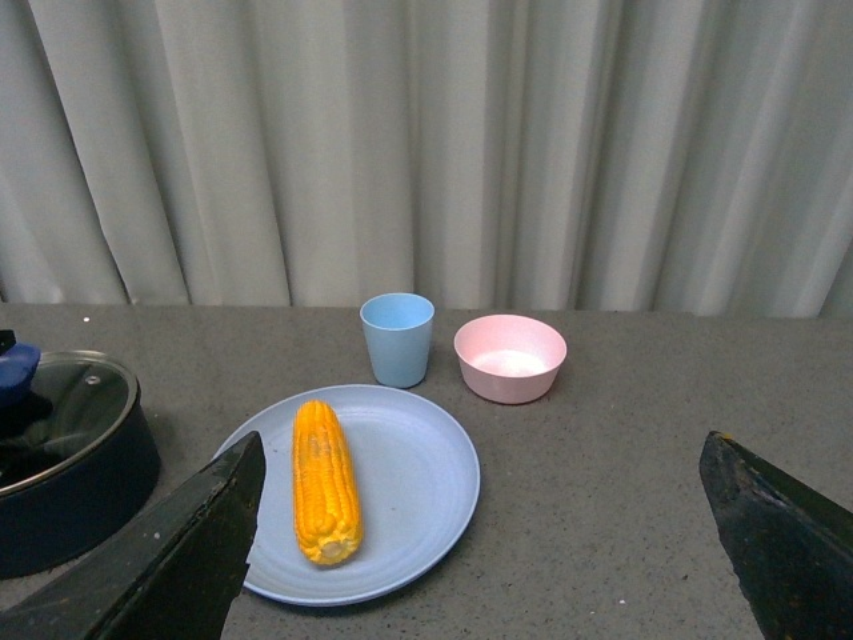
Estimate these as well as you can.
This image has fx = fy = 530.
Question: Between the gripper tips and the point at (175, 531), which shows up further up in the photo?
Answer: the gripper tips

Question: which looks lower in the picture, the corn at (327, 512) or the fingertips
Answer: the corn at (327, 512)

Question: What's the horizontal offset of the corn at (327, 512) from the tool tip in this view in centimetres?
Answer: 7.9cm left

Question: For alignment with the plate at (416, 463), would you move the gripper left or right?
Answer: left

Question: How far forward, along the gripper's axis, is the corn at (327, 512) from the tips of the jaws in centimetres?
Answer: approximately 18.0cm

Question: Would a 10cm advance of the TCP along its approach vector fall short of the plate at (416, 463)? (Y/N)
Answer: Y

